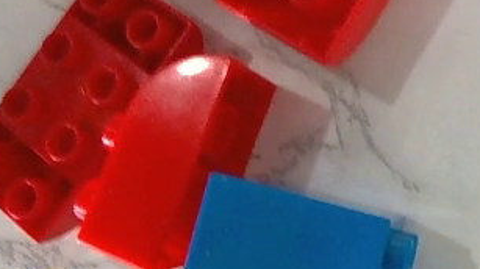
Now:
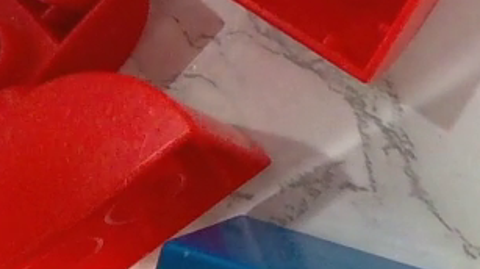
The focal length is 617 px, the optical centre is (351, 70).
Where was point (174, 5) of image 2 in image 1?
[205, 30]
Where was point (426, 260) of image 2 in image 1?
[377, 192]
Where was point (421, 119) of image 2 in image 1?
[372, 98]
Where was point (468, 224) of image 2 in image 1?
[405, 166]
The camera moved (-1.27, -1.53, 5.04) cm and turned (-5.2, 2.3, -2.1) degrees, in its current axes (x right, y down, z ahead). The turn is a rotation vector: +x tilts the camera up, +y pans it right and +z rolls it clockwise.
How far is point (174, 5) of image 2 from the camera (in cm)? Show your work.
Match in image 1: (205, 30)
Lens distortion: small
With the camera's turn undone = (205, 30) rotated by (5.2, -2.3, 2.1) degrees = (180, -33)
Parallax in y = -33 - 5 = -38 px
Pixels from centre = -33 - 70 = -103 px
Depth = (focal length · move down - pixels from centre · move ahead) / parallax = (617 · (-1.53) - (-103) · 5.04) / (-38) = (-944.01 - (-519.12)) / (-38) = -424.89 / (-38) = 11.2 cm
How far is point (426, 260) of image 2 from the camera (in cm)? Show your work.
Match in image 1: (377, 192)
Lens distortion: small
With the camera's turn undone = (377, 192) rotated by (5.2, -2.3, 2.1) degrees = (349, 135)
Parallax in y = 135 - 260 = -125 px
Pixels from centre = 135 - 70 = 65 px
Depth = (focal length · move down - pixels from centre · move ahead) / parallax = (617 · (-1.53) - 65 · 5.04) / (-125) = (-944.01 - 327.6) / (-125) = -1271.61 / (-125) = 10.2 cm
